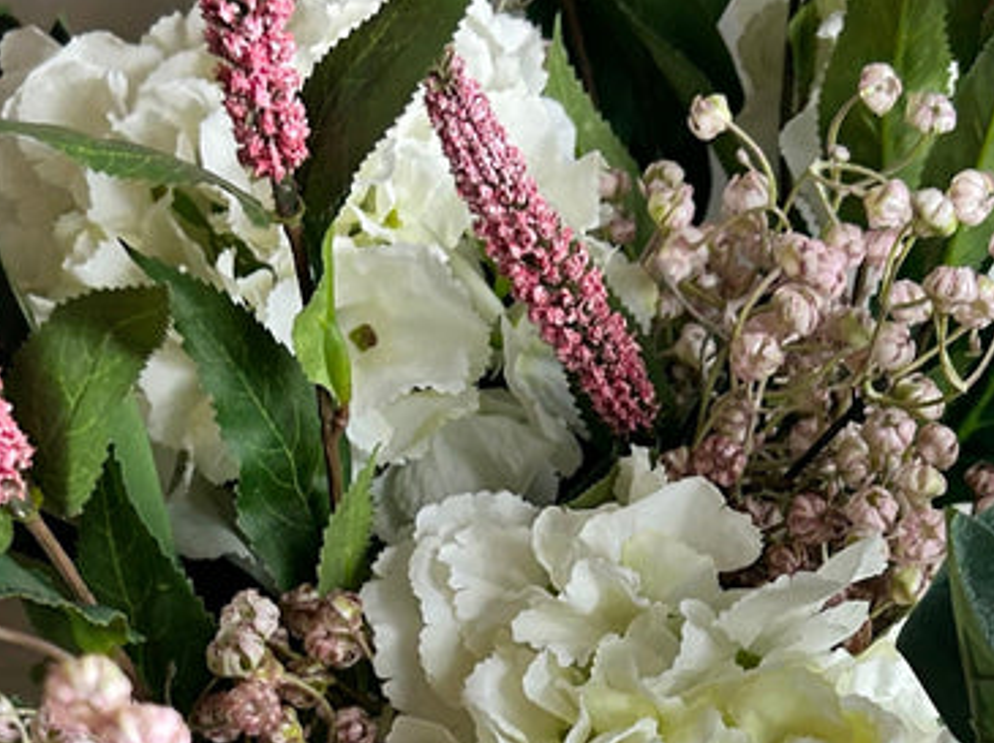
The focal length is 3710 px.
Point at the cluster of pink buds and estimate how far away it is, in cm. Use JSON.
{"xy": [834, 341], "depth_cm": 86.7}
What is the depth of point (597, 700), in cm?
84.7
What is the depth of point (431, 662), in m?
0.860
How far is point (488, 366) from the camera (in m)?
0.934
